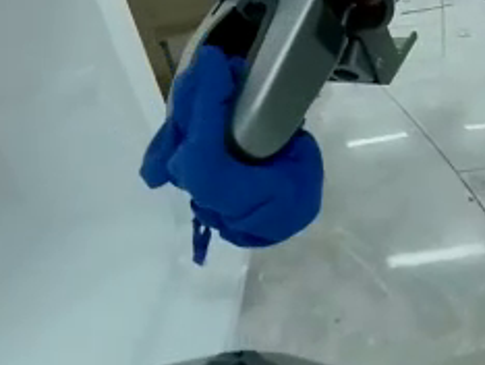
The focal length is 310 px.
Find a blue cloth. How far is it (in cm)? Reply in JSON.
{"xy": [258, 204], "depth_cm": 12.9}
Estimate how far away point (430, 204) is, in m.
0.316
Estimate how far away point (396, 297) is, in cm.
24.2
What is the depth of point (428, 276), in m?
0.248
